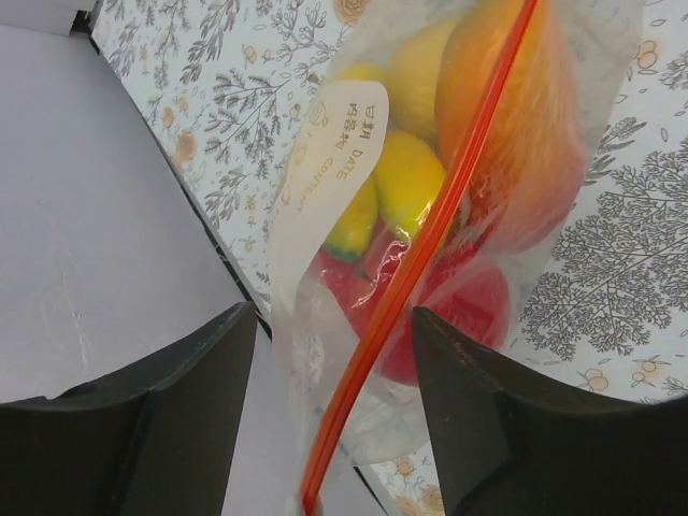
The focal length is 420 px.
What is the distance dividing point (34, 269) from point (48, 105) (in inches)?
7.82

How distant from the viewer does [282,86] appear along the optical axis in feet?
1.148

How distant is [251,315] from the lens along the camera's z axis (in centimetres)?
14.2

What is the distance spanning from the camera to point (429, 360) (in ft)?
0.384

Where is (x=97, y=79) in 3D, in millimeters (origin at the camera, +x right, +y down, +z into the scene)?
(-286, -219, 500)

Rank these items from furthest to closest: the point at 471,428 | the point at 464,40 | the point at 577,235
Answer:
the point at 577,235, the point at 464,40, the point at 471,428

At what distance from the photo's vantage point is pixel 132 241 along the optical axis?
1.396 ft

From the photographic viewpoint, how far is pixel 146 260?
426 mm

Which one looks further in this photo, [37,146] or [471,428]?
[37,146]

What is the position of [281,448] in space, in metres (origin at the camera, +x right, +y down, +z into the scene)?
(-0.054, 0.185, 0.417)

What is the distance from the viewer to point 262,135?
37.2 cm

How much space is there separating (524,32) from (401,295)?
0.363 ft

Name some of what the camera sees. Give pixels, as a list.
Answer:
- yellow lemon (409, 177)

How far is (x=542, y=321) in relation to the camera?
11.06 inches

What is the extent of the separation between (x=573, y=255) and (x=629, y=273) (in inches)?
1.24

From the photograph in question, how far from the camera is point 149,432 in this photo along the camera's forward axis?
0.065 metres

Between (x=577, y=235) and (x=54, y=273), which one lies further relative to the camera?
(x=54, y=273)

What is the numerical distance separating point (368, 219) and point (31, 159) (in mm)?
386
